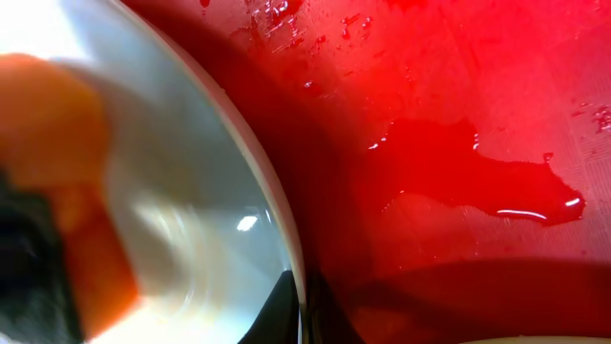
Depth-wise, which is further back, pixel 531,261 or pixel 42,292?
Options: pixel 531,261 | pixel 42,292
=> pixel 42,292
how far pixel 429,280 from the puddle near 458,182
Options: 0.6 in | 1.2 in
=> 1.2 in
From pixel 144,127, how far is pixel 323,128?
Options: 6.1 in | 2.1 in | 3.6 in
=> 2.1 in
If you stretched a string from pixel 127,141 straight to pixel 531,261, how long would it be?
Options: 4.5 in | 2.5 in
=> 4.5 in
